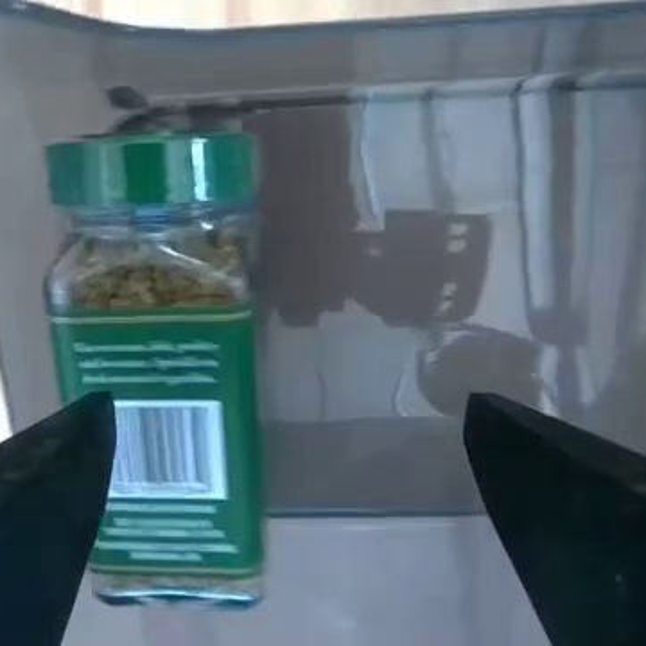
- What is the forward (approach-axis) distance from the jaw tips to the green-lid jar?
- 0.5 inches
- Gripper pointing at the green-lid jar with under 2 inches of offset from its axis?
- yep
